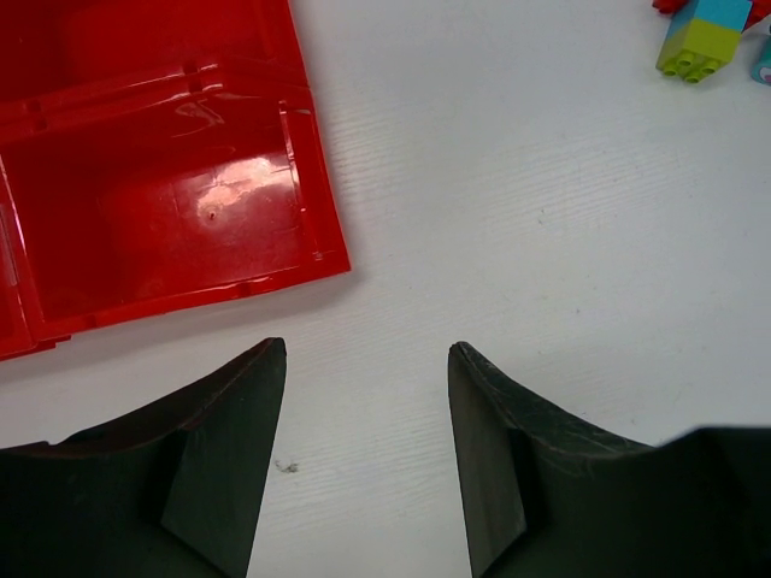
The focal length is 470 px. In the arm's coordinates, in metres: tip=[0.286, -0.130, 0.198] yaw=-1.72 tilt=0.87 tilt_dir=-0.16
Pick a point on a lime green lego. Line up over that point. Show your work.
Lime green lego: pixel (702, 47)
Where the gripper would land: (372, 317)
Offset right in the picture ~ 0.204 m
Offset up in the picture ~ 0.169 m
Picture right, in the arm's axes = (cos(yaw), sin(yaw)) = (cos(-1.72), sin(-1.72)) = (-0.149, -0.989)
Picture up, in the arm's axes = (-sin(yaw), cos(yaw)) = (0.989, -0.149)
Move = offset right * picture right + offset up * picture up = 0.204 * (-0.149, -0.989) + 0.169 * (0.989, -0.149) = (0.137, -0.227) m
New position = tip + move = (0.286, -0.130) + (0.137, -0.227) = (0.423, -0.357) m
Length of the move = sqrt(0.137**2 + (-0.227)**2) = 0.265 m
Lined up to begin with (within 0.02 m)? 0.265 >= 0.02, so no
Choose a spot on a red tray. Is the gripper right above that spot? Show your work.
Red tray: pixel (164, 183)
Where the gripper would land: (372, 317)
Offset right in the picture ~ -0.145 m
Offset up in the picture ~ 0.094 m
Picture right, in the arm's axes = (cos(yaw), sin(yaw)) = (cos(-1.72), sin(-1.72)) = (-0.149, -0.989)
Picture up, in the arm's axes = (-sin(yaw), cos(yaw)) = (0.989, -0.149)
Move = offset right * picture right + offset up * picture up = -0.145 * (-0.149, -0.989) + 0.094 * (0.989, -0.149) = (0.115, 0.129) m
New position = tip + move = (0.286, -0.130) + (0.115, 0.129) = (0.401, -0.001) m
Length of the move = sqrt(0.115**2 + 0.129**2) = 0.173 m
Lined up (within 0.02 m)? 0.173 >= 0.02, so no
